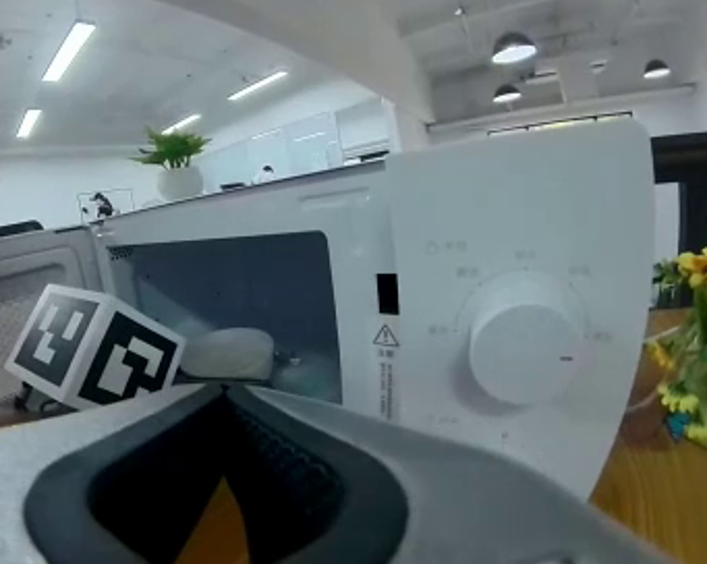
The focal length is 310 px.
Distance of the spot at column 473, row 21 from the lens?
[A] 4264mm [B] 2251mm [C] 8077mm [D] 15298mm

[A] 4264mm

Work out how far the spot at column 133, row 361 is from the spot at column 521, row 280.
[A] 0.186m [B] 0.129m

[A] 0.186m

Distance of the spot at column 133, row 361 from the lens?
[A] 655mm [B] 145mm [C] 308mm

[B] 145mm

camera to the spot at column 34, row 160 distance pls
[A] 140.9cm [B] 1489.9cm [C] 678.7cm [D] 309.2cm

[D] 309.2cm

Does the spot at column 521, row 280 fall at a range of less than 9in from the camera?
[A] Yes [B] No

[A] Yes

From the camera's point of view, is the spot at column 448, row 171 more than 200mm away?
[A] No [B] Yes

[A] No

